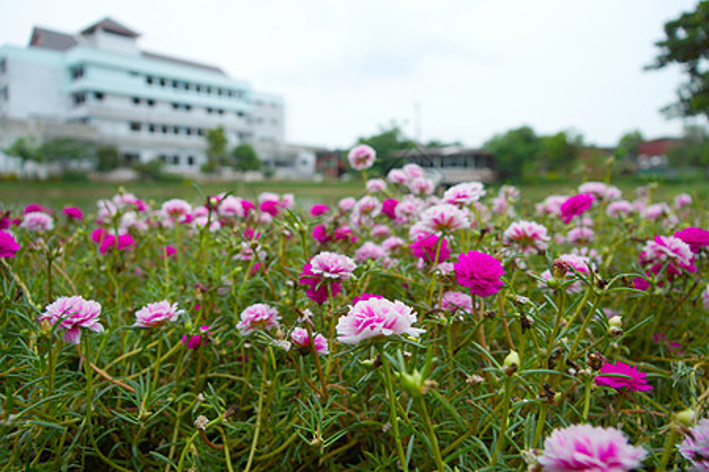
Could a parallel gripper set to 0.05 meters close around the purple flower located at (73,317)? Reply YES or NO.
YES.
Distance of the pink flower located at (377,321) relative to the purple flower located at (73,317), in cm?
approx 20.1 centimeters
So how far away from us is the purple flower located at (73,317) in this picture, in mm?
About 326 millimeters.
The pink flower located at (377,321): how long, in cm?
Maybe 4.5 centimeters.
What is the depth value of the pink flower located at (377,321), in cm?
Looks like 28.8 centimeters.
